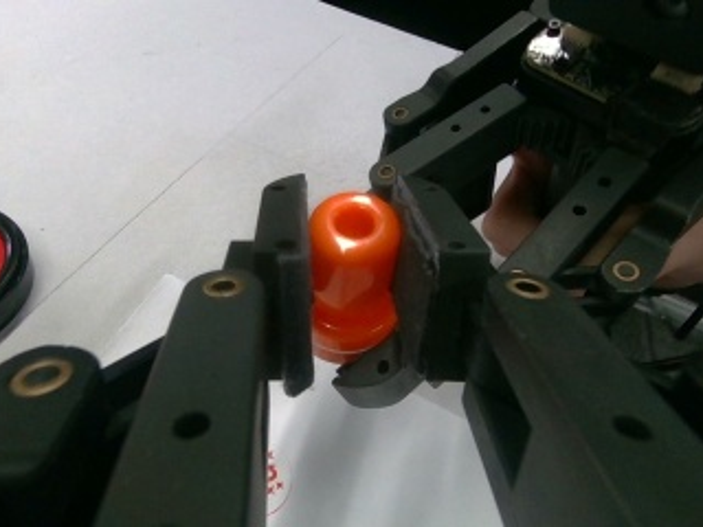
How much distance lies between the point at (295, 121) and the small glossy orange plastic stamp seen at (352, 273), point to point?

212 mm

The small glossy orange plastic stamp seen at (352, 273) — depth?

96 mm

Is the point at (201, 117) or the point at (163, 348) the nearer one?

The point at (163, 348)

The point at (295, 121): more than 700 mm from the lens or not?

Nope

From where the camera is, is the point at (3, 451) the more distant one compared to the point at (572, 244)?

Nope

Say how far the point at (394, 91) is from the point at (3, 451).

339 mm

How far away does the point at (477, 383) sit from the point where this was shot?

83 mm

